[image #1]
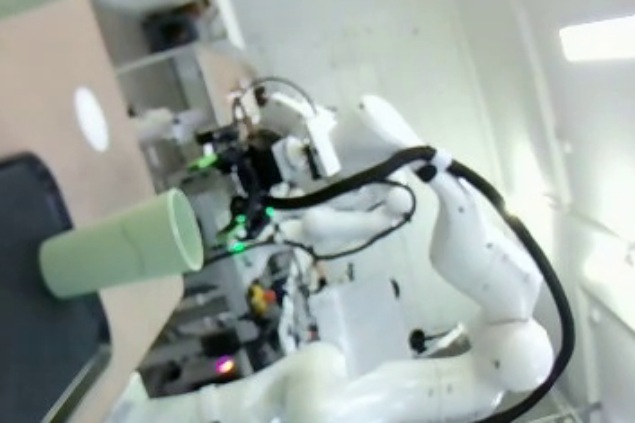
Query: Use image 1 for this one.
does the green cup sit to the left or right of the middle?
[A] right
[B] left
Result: [B] left
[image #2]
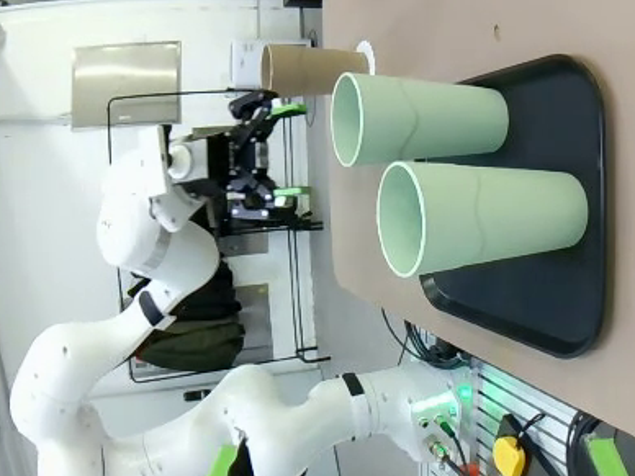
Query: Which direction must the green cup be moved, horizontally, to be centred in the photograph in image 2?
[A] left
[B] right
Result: [A] left
